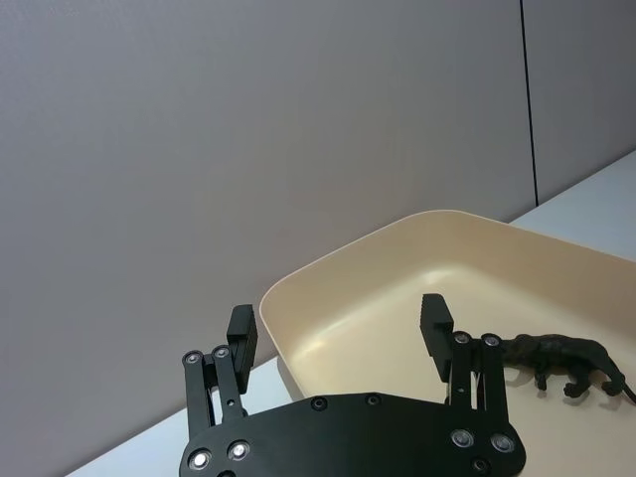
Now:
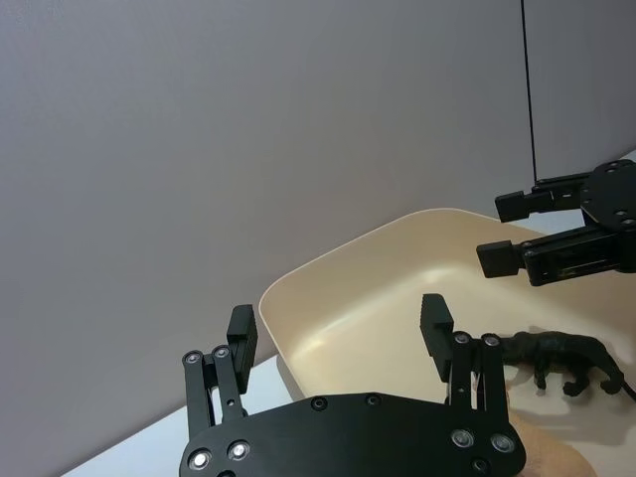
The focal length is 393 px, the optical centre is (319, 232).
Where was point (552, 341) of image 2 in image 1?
[553, 343]
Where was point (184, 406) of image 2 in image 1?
[184, 406]
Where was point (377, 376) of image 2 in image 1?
[377, 377]
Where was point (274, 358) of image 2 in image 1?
[275, 358]
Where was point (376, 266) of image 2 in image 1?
[377, 267]
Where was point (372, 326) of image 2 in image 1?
[373, 327]
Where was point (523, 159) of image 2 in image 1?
[524, 160]
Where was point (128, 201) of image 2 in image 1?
[130, 202]
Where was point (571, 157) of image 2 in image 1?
[573, 158]
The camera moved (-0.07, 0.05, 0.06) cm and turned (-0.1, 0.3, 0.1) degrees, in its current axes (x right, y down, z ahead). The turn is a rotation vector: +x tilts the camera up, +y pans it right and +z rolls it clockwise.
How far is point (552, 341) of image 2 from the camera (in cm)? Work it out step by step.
Same point in image 1: (553, 343)
Lens distortion: small
Without the rotation = (553, 343) rotated by (0.1, -0.3, -0.1) degrees = (550, 342)
Shift in x = 550 - 552 = -2 px, too small to triangulate
Estimated depth ≈ 29.1 cm
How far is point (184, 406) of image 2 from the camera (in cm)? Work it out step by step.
Same point in image 1: (184, 406)
Lens distortion: small
Without the rotation = (184, 406) rotated by (0.1, -0.3, -0.1) degrees = (182, 406)
Shift in x = 182 - 184 = -2 px, too small to triangulate
Estimated depth ≈ 38.9 cm
